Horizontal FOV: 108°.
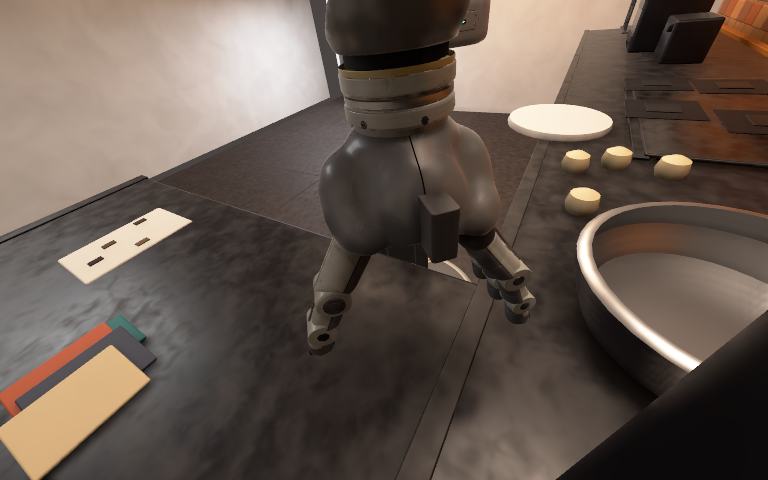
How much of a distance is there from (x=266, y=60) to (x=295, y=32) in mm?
763

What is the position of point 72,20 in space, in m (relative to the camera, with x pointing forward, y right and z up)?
(2.506, -2.765, 1.948)

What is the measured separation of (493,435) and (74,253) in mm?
873

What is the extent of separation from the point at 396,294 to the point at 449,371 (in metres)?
0.14

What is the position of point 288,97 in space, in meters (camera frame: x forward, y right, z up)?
(4.607, -1.558, 2.325)

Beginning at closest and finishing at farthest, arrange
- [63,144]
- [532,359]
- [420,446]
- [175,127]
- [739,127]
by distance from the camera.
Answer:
[420,446], [532,359], [739,127], [63,144], [175,127]

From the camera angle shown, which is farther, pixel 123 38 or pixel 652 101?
pixel 123 38

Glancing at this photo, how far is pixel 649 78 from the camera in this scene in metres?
1.07

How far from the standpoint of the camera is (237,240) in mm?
594

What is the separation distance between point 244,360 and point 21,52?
380.4 centimetres

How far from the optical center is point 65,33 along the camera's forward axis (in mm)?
2491

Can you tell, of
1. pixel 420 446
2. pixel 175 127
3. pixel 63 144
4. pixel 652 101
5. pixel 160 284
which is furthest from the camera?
pixel 175 127

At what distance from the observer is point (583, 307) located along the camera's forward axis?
354 millimetres

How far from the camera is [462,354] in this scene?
34.9cm

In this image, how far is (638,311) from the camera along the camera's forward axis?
359 millimetres

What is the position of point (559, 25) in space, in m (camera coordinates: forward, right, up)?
(2.904, 1.805, 2.206)

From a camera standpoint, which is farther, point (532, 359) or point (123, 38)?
point (123, 38)

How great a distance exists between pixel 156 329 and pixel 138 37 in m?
3.96

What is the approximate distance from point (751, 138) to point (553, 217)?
0.57m

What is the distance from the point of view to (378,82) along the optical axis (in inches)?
4.86

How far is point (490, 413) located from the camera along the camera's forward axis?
0.30 metres

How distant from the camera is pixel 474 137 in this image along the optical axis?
0.17 m
